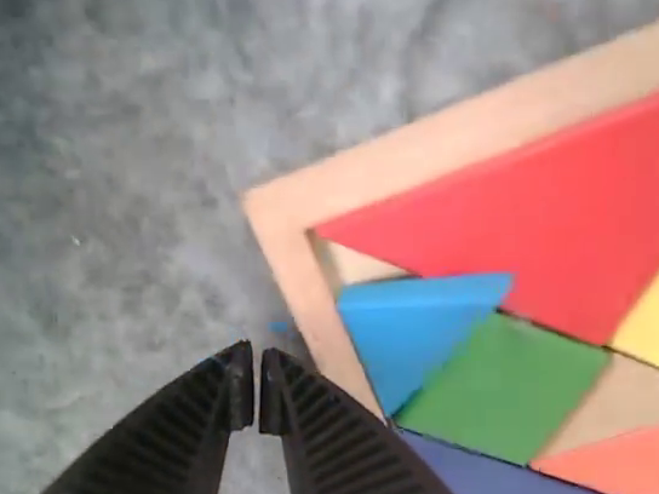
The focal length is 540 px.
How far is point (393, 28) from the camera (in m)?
0.100
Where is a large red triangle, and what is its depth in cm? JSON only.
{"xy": [529, 214], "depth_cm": 10.7}
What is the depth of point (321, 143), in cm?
11.0
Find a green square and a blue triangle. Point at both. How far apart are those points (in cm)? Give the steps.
Green square: pixel (505, 389), depth: about 12.2 cm
Blue triangle: pixel (420, 328), depth: about 11.5 cm
Difference in the image plane: about 2.5 cm
Depth difference = 12.2 - 11.5 = 0.7 cm
Distance = sqrt(difference in the image plane^2 + depth difference^2) = sqrt(2.5^2 + 0.7^2) = 2.6 cm
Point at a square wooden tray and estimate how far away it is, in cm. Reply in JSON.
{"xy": [285, 242], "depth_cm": 11.0}
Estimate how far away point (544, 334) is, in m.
0.117
